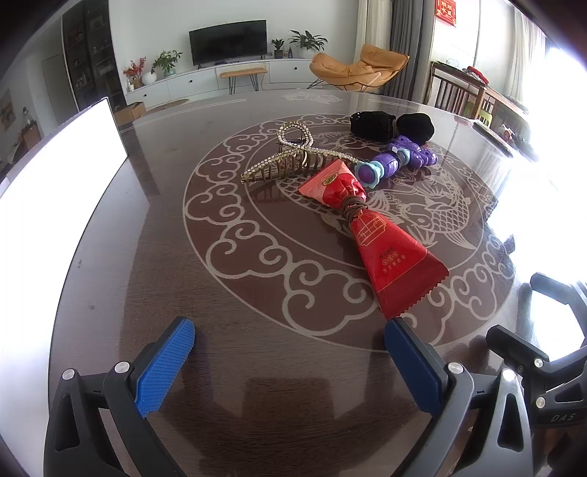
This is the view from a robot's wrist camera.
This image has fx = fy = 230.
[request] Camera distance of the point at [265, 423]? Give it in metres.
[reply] 0.087 m from the camera.
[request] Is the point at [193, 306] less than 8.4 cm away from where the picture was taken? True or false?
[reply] False.
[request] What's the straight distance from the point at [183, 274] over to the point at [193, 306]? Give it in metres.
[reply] About 0.025 m.
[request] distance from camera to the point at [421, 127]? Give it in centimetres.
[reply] Maybe 21.0 cm.
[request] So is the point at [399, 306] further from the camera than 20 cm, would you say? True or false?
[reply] False.
